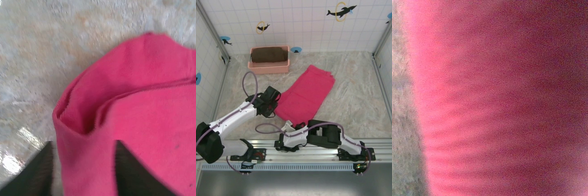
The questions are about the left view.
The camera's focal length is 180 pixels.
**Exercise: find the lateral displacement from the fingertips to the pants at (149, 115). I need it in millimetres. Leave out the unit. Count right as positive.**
79

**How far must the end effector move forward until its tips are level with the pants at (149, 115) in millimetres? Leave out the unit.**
105

